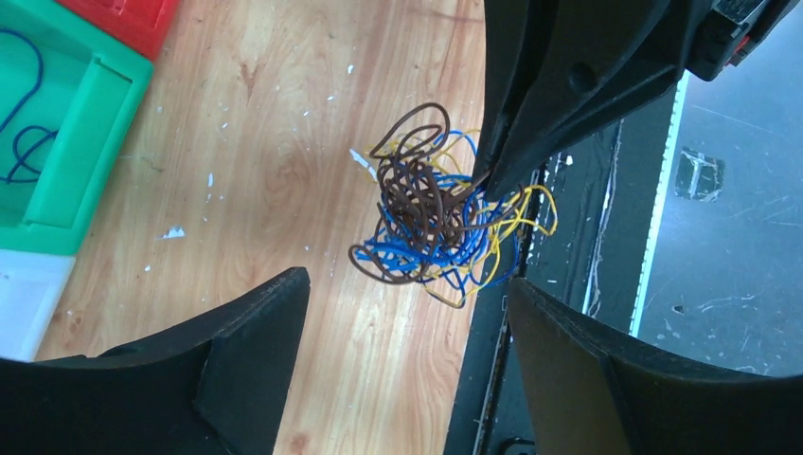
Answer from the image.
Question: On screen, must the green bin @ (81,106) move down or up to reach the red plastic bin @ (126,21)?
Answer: up

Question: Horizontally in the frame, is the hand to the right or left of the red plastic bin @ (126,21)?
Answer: right

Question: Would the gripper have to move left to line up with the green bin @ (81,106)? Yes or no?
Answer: yes

